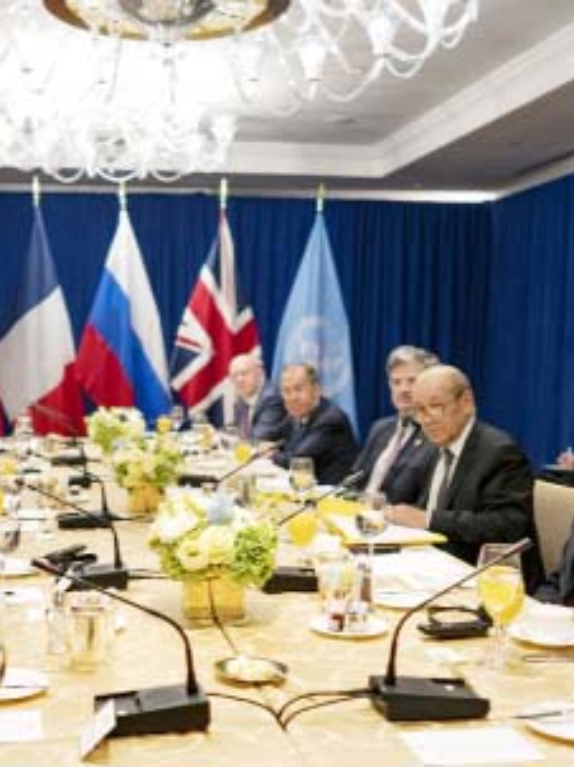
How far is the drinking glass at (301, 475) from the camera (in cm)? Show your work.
Edge pixels: (298, 456), (307, 498)
Physical size across the line of sight ≈ 14.7 cm
Size in pixels = √((307 - 298)² + (498 - 456)²) = 43 px
Focal length ≈ 980 px
Depth = focal length · physical size / size in pixels = 980 · 14.7 / 43 = 335.0 cm
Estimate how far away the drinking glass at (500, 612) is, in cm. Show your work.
Edge pixels: (501, 544), (497, 668)
Physical size across the line of sight ≈ 23.1 cm
Size in pixels = √((501 - 497)² + (668 - 544)²) = 124 px
Depth = focal length · physical size / size in pixels = 980 · 23.1 / 124 = 182.6 cm
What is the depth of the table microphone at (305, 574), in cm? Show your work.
Edge pixels: (351, 472), (303, 592)
Physical size across the line of sight ≈ 30.8 cm
Size in pixels = √((351 - 303)² + (592 - 472)²) = 129 px
Depth = focal length · physical size / size in pixels = 980 · 30.8 / 129 = 234.0 cm
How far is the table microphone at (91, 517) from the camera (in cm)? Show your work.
Edge pixels: (39, 485), (120, 589)
Physical size across the line of sight ≈ 31.3 cm
Size in pixels = √((120 - 39)² + (589 - 485)²) = 132 px
Depth = focal length · physical size / size in pixels = 980 · 31.3 / 132 = 232.4 cm
